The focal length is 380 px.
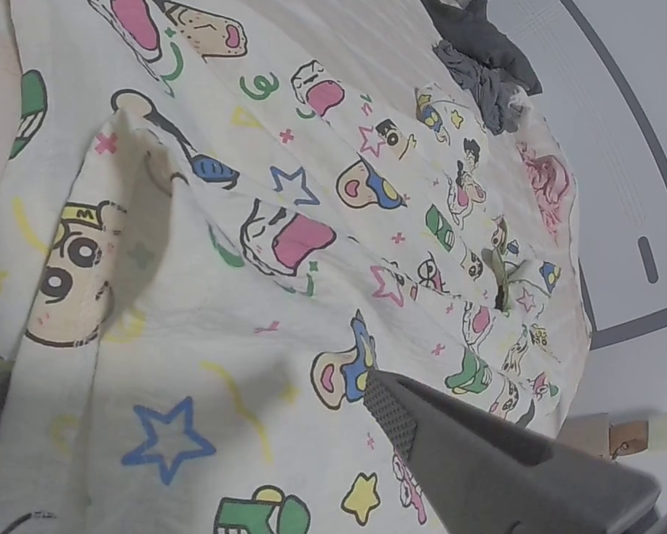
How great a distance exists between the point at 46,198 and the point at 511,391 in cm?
35.5

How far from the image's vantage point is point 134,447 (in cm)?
8.7

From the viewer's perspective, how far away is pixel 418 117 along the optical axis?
1.360 feet

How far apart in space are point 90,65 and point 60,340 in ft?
0.288

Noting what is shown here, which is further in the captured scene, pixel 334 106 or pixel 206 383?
pixel 334 106

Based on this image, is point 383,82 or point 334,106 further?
point 383,82

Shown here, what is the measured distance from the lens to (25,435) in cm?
7.3

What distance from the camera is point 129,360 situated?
0.091 m

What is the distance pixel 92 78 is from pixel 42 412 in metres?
0.103

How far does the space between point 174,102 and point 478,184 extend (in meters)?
0.397

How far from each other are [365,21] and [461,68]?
39.3 centimetres

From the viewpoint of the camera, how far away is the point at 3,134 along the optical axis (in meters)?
0.084

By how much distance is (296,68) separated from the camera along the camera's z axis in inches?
8.16

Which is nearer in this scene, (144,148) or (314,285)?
(144,148)

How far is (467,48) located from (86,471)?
0.978m

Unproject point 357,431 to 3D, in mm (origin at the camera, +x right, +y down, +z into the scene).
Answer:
(12, 62, 147)

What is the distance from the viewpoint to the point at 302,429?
123mm

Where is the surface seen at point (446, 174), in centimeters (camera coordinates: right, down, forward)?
(11.3, -8.4, 37.3)

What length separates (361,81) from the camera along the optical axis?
1.065 feet

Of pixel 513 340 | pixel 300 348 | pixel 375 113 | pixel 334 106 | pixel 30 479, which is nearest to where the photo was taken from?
pixel 30 479

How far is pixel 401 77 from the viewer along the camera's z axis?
17.07 inches

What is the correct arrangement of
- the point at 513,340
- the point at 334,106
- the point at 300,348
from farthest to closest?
the point at 513,340 → the point at 334,106 → the point at 300,348

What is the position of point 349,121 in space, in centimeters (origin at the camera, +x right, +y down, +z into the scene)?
(1.5, -9.8, 25.5)
